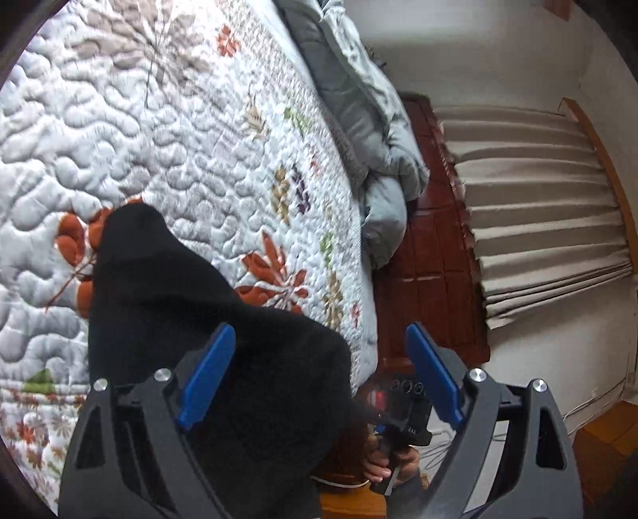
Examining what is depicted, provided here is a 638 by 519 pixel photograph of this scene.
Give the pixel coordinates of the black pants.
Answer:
(191, 319)

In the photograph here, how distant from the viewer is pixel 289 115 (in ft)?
1.369

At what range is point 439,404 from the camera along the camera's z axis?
0.242 feet

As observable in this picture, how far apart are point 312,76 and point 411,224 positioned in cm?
87.6

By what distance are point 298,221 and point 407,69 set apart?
2229 millimetres

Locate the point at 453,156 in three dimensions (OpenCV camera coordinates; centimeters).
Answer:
(83.6, -67.0, 128.5)

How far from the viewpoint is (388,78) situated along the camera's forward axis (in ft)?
5.292

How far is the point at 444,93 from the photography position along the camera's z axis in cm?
147.9

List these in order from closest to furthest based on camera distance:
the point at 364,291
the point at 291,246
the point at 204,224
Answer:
the point at 204,224 < the point at 291,246 < the point at 364,291

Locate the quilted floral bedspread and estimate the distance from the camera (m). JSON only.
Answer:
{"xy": [178, 131], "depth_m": 0.164}

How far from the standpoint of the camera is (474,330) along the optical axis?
1.054 m

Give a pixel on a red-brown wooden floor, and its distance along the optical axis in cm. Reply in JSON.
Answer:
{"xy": [430, 255], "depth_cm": 117.0}

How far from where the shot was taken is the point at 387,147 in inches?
33.37

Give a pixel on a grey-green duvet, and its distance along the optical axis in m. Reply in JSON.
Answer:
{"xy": [366, 131], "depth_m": 0.727}

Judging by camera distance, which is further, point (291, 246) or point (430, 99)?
point (430, 99)

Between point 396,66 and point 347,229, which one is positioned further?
point 396,66

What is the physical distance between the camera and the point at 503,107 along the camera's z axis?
1.144 meters

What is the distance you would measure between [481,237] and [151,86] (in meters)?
1.395

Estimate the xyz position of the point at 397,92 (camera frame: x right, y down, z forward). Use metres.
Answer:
(0.585, -1.299, 1.471)

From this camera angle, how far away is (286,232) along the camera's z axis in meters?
0.344

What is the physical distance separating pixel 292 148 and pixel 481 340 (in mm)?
1250
